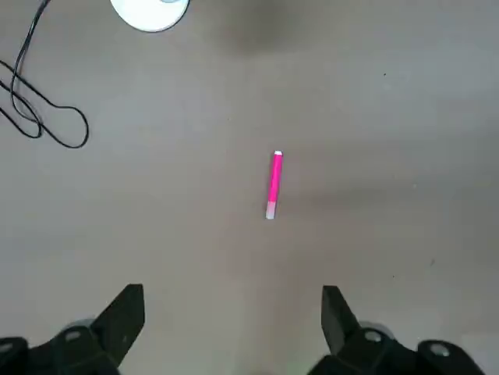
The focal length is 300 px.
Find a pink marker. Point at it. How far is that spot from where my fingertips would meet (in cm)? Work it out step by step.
Where the fingertips would meet: at (234, 290), depth: about 15.6 cm
Pink marker: at (277, 155), depth: about 56.5 cm
Ahead = object depth - fingertip depth = 56.5 - 15.6 = 40.9 cm
Right of the fingertips: about 5.9 cm
Down from the fingertips: about -11.8 cm
Distance = sqrt(ahead^2 + right^2 + down^2) = sqrt(40.9^2 + 5.9^2 + (-11.8)^2) = 43.0 cm
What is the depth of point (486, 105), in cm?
56.2
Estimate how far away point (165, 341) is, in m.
0.655
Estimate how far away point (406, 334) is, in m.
0.658
